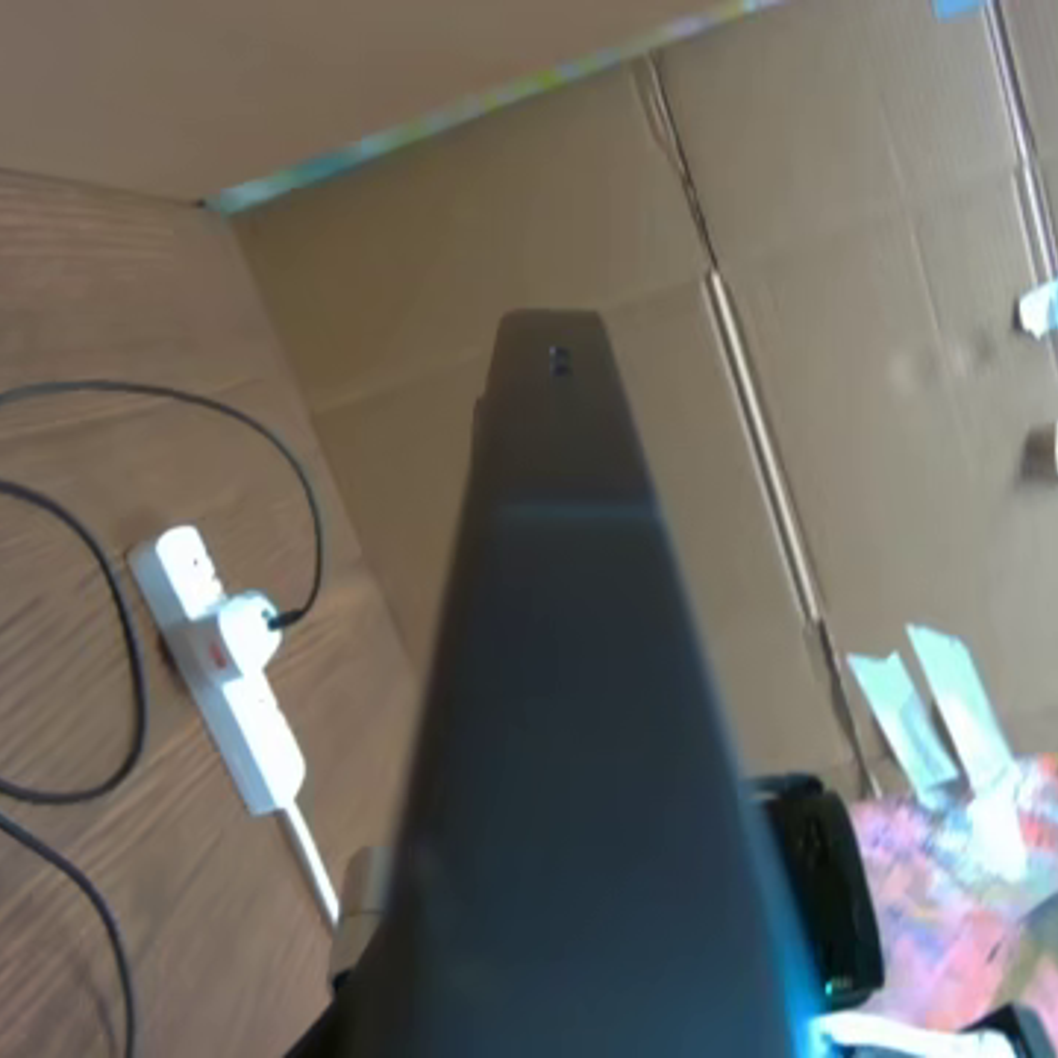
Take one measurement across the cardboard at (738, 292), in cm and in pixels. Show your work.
Actual span ≈ 63.2 cm
Endpoints: (653, 59), (871, 655)
Span in the image = √((871 - 653)² + (655 - 59)²) = 635 px
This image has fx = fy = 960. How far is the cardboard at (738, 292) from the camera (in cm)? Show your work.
Depth = focal length · actual span / span in the image = 960 · 63.2 / 635 = 95.5 cm
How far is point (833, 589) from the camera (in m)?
0.99
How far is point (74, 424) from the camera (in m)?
0.61
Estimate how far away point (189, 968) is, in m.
0.56
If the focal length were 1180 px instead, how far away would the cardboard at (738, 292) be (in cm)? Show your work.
Depth = focal length · actual span / span in the image = 1180 · 63.2 / 635 = 117.4 cm
